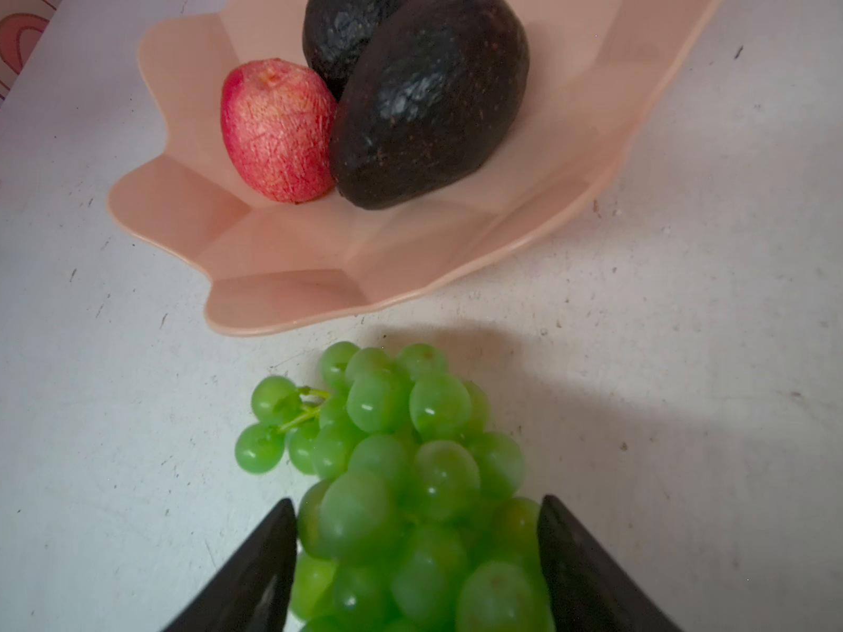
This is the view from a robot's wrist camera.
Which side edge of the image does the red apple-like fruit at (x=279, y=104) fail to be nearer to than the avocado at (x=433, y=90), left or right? right
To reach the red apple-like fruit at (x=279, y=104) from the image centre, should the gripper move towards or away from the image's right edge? away from
